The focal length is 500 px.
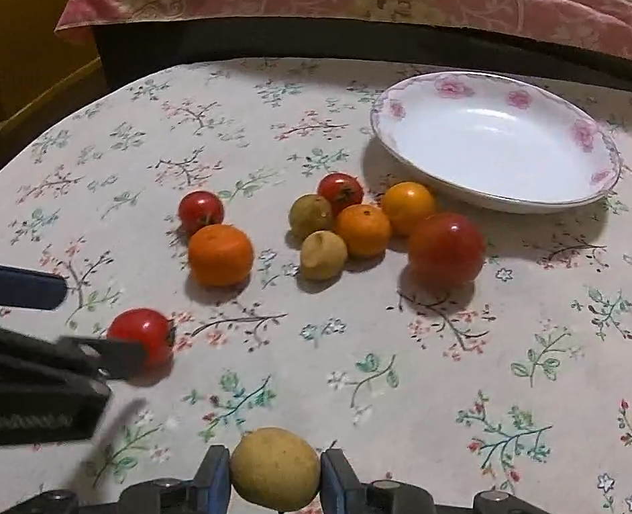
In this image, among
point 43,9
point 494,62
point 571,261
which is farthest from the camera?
point 43,9

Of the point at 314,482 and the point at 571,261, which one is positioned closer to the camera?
the point at 314,482

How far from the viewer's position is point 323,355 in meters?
0.241

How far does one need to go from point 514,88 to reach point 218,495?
0.398 m

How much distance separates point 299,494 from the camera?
0.387 ft

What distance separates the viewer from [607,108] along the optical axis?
1.311 feet

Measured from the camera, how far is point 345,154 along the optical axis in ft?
1.207

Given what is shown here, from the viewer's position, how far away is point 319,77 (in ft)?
1.525

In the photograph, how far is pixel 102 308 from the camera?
26.6 cm

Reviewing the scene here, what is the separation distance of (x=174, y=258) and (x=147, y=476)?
13.8 centimetres

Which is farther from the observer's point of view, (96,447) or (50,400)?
(96,447)

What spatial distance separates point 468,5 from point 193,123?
0.884 feet

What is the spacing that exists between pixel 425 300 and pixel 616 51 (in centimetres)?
32.8

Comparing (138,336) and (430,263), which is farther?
(430,263)

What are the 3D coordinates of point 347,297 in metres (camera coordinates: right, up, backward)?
(0.017, -0.021, -0.268)

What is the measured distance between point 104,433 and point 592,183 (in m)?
0.339

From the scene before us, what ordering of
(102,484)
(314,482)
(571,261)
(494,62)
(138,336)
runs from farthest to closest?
(494,62)
(571,261)
(138,336)
(102,484)
(314,482)

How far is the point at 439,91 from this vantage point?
0.393 m

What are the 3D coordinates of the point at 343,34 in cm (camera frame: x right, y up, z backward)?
(3.1, 22.1, -46.1)

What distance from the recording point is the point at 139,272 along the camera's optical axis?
287 mm

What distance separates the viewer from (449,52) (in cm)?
43.9

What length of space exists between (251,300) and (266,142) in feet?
0.535

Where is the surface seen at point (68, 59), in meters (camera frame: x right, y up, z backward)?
(-0.485, 0.424, -0.877)
